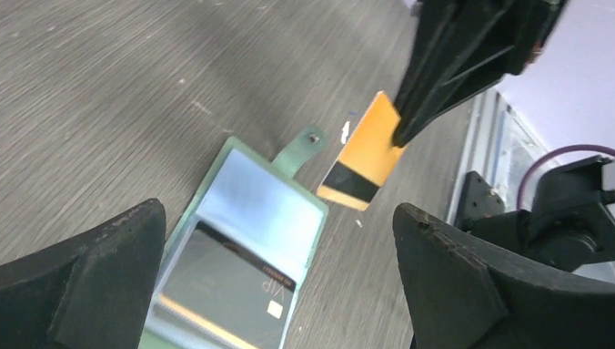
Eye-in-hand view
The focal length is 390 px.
The distance from the camera to the surface at <306, 220> is 312 millimeters.
Of the surface at <99, 43> and the surface at <475, 56>, the camera is closer to the surface at <475, 56>.
From the viewpoint of this photo, the surface at <63, 58> is 243 millimeters away.
The Euclidean distance from the surface at <473, 322> to the surface at <63, 58> measures 271 millimeters.
The estimated depth of the surface at <470, 110> from the camera is 569 millimeters.
The depth at the surface at <436, 272> is 109 millimeters.
From the lens, the surface at <473, 322> is about 89 millimeters away.
